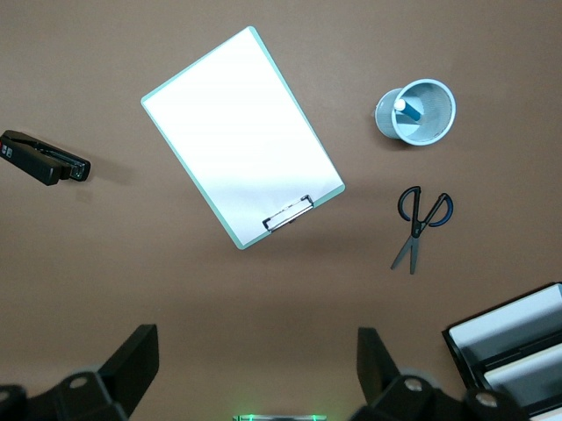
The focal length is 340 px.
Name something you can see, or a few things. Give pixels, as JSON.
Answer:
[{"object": "light blue mesh cup", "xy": [417, 112]}]

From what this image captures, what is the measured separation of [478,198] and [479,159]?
70 millimetres

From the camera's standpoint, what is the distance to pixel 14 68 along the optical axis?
55.3 cm

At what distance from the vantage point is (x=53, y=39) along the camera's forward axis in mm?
542

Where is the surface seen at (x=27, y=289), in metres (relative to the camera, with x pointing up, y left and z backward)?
(-0.149, 0.488, -0.643)

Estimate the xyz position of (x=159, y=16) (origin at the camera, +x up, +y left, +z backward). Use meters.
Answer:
(0.311, 0.196, -0.534)

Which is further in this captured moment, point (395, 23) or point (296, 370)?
point (296, 370)

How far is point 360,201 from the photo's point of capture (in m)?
0.600

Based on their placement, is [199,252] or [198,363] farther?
[198,363]

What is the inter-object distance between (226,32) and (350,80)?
214mm

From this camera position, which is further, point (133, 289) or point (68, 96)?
point (133, 289)

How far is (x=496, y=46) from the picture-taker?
1.774 feet

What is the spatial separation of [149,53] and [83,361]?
1.983 feet

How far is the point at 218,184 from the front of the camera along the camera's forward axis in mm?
593

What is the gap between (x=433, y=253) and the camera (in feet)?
2.036

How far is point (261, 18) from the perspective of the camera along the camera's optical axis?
1.753 feet

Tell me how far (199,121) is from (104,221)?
0.833 feet

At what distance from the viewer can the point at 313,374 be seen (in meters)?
0.681
